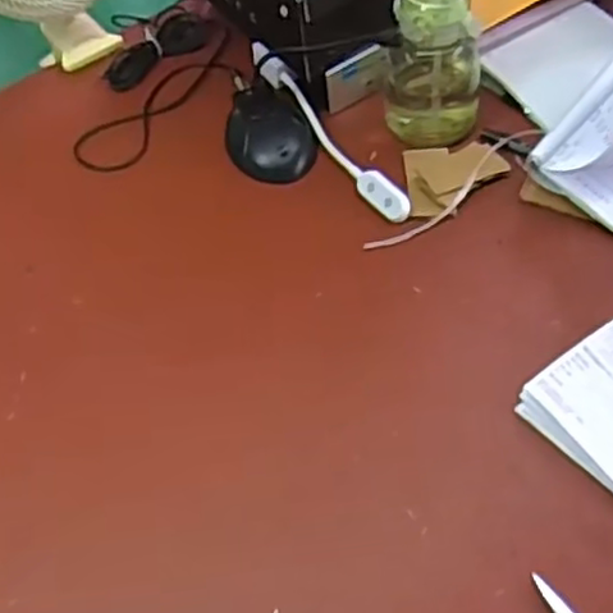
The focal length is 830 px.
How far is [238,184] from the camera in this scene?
103.9 cm

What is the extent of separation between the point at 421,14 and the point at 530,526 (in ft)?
1.835

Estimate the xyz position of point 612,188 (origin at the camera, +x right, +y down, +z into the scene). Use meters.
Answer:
(0.361, -0.139, 0.963)

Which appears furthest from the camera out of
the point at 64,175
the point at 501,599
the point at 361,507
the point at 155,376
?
the point at 64,175

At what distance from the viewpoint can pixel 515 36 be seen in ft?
3.707

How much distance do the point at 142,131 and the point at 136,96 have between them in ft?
0.190

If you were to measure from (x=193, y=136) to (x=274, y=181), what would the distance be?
133mm

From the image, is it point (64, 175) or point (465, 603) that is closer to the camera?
point (465, 603)

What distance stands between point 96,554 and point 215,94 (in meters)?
0.609

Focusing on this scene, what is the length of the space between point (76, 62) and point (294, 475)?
666 millimetres

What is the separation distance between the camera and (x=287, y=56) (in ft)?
3.375

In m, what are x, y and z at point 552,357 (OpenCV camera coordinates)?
(0.258, 0.054, 0.850)

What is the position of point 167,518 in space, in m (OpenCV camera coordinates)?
(-0.134, 0.206, 0.810)

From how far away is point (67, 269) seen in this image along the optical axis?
98.0 centimetres

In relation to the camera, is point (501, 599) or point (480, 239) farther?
point (480, 239)

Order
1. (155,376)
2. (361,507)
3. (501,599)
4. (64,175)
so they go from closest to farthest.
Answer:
1. (501,599)
2. (361,507)
3. (155,376)
4. (64,175)

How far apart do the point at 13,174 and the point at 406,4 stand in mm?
504

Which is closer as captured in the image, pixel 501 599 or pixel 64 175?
pixel 501 599

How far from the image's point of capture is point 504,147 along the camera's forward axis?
1021mm

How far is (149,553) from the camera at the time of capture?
2.589 feet

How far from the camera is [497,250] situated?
939mm

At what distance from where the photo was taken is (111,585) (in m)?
0.770

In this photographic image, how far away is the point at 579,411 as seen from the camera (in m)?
0.791
